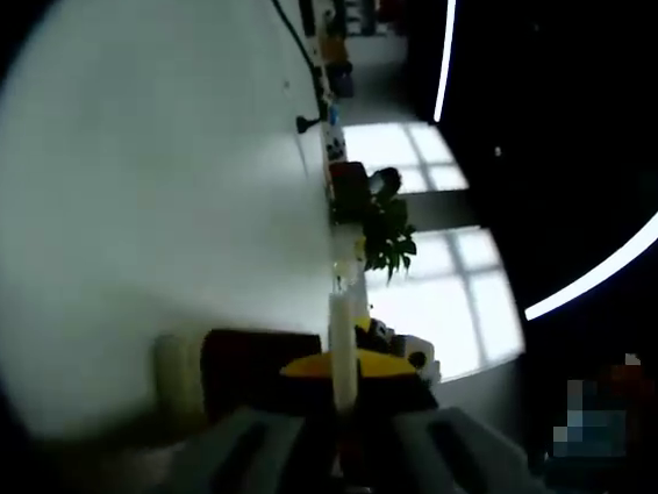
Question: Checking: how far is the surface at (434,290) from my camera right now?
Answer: Its depth is about 2.75m.

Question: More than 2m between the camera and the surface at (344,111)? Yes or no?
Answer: yes

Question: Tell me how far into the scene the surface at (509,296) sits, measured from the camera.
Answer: Around 2.55m.

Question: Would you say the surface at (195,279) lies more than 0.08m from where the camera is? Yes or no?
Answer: yes

